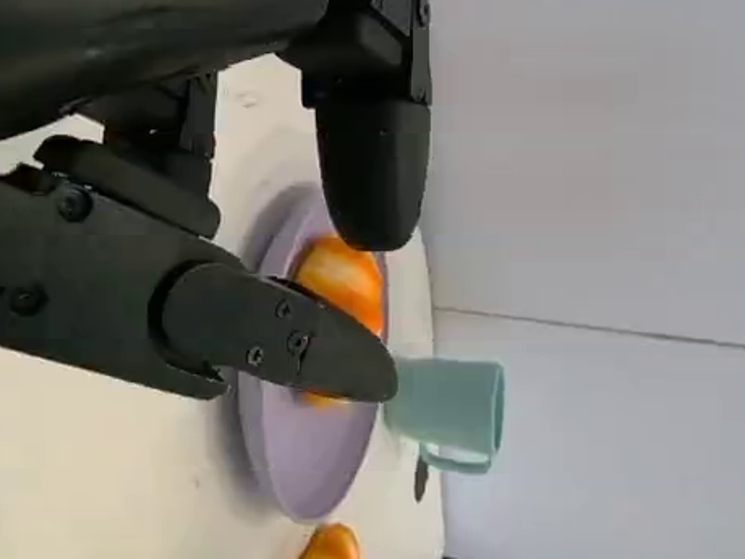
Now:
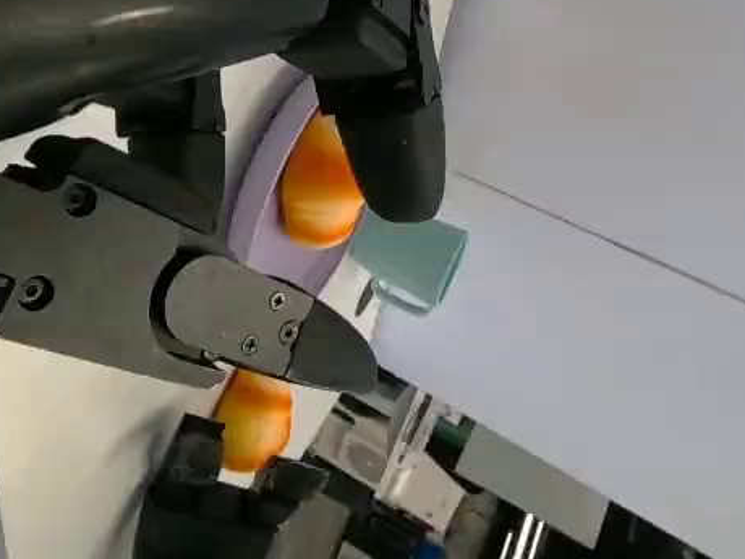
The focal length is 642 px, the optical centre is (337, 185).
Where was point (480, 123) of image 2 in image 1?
[478, 255]
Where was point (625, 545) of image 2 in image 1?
out of view
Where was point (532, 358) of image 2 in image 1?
[622, 496]
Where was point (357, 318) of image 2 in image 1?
[419, 504]
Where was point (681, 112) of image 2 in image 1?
[663, 184]
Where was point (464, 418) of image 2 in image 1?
out of view
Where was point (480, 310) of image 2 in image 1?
[547, 456]
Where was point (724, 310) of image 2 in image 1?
out of view
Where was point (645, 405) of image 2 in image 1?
out of view
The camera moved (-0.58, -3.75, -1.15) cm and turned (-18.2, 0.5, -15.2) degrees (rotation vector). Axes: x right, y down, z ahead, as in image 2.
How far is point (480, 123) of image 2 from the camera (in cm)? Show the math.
Same point in image 1: (478, 255)
Lens distortion: small
Corrected for the turn = (478, 255) rotated by (18.2, -0.5, 15.2) degrees = (477, 86)
Disparity in y = 86 - 123 = -37 px
Pixels from centre = 86 - 185 = -99 px
Depth = (focal length · move down - pixels from centre · move ahead) / disparity = (642 · (-3.75) - (-99) · (-1.15)) / (-37) = (-2407.5 - 113.85) / (-37) = -2521.35 / (-37) = 68.1 cm
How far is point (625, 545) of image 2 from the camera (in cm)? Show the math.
Same point in image 1: out of view, so can't triangulate
Depth by eye ≈ 333.5 cm
